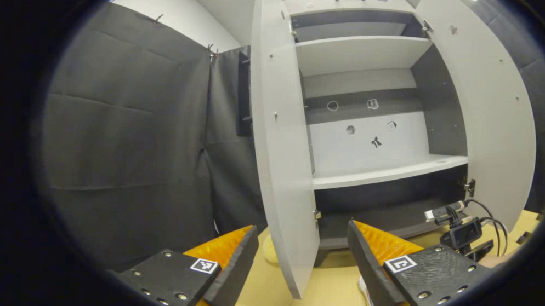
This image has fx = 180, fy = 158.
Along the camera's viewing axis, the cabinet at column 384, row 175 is 387 mm out.
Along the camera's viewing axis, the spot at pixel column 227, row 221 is 1162 mm out.
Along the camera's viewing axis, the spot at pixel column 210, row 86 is 1189 mm out.
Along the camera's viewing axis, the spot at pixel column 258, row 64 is 203 mm out.
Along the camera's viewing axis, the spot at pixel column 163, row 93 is 875 mm out.
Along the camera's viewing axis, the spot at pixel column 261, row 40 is 208 mm out.
